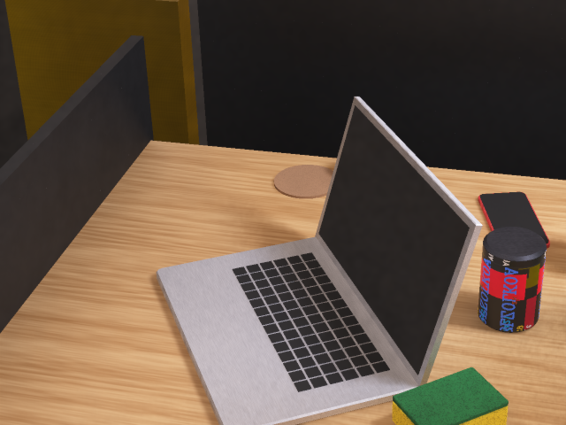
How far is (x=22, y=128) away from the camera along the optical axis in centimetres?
363.5

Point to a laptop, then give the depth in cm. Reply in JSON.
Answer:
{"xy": [332, 293], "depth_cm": 139.7}

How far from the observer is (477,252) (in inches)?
58.73

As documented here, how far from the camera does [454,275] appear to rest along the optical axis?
1.185 metres

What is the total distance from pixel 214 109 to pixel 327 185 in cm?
53.6

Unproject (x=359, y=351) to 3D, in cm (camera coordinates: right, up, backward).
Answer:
(8.9, -16.2, -129.5)

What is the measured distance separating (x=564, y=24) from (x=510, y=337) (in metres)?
0.742

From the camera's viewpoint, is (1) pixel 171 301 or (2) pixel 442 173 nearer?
(1) pixel 171 301

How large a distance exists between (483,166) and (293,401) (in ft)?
3.086

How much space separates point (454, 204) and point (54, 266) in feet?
1.911

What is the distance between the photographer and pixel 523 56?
191.6 centimetres

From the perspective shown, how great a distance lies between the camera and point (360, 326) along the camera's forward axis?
1336 mm

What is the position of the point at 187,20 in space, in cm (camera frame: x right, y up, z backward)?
(-21.0, 42.2, -244.2)

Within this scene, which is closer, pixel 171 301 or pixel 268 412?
pixel 268 412

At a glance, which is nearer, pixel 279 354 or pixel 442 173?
pixel 279 354

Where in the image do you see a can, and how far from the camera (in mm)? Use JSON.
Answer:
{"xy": [511, 279], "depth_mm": 1295}

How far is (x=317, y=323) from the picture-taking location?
134.5 cm

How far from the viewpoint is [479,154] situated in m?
2.032

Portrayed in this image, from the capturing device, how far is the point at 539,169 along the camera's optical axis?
201.7 cm
